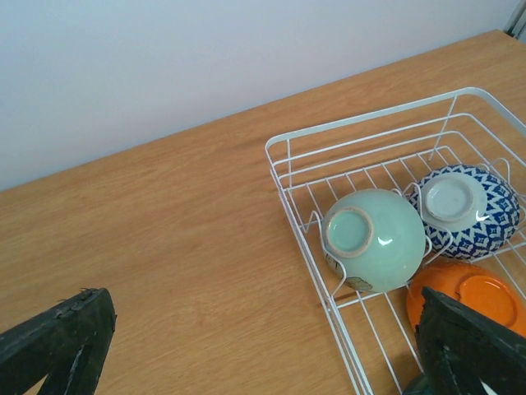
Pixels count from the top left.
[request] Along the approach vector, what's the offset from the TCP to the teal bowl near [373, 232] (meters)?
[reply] Estimated 0.196 m.
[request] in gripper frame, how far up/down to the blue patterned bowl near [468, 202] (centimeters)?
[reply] Shift 8.3 cm down.
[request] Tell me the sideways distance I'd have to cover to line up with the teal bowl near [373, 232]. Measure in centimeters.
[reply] My estimate is 10.6 cm right.
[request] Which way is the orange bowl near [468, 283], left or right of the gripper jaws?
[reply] right
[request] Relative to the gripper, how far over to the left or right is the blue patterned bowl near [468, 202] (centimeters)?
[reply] Just about 21.8 cm right.
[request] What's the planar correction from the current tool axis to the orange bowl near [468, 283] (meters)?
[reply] It's 0.207 m right and 0.149 m down in the gripper's frame.
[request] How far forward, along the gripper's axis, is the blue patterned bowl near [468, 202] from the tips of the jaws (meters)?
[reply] Estimated 0.235 m.
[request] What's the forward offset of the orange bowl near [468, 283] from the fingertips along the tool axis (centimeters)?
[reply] About 18.3 cm.
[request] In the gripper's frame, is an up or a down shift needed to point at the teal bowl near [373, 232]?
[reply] In the gripper frame, the vertical direction toward the teal bowl near [373, 232] is down.
